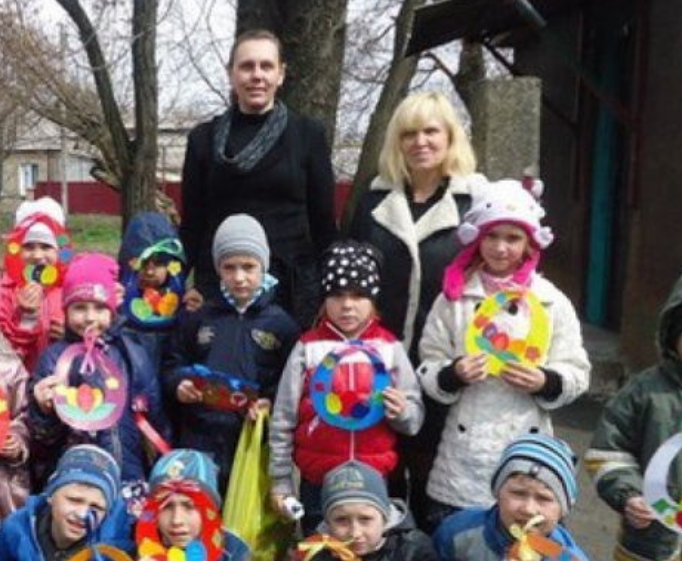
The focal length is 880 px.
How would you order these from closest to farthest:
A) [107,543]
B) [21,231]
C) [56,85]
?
[107,543] < [21,231] < [56,85]

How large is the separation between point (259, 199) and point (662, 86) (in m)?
4.67

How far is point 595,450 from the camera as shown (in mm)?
2883

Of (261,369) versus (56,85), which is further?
(56,85)

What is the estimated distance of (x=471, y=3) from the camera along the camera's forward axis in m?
8.06

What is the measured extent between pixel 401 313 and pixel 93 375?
3.92 ft

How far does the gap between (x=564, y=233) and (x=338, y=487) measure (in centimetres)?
803

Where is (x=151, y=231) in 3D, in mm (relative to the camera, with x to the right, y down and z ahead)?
(-819, -210, 3771)

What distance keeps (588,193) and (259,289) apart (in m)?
6.77

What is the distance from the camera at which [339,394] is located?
3.05 meters

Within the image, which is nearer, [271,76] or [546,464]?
[546,464]

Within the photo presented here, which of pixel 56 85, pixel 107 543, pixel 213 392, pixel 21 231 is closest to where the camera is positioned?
pixel 107 543

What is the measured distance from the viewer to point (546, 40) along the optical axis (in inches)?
312

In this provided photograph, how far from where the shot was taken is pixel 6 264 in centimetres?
388

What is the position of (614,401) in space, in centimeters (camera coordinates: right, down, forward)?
(90, 40, 294)

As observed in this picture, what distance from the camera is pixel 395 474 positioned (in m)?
3.44

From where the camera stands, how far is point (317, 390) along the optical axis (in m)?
3.07

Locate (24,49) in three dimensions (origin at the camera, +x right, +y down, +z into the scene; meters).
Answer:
(-4.66, -3.39, 12.92)

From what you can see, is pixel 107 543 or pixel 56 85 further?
pixel 56 85

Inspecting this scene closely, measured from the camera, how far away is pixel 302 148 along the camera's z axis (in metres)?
3.65

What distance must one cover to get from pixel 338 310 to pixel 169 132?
897 inches

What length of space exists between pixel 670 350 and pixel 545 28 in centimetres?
550

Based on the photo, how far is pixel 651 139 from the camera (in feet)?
24.0
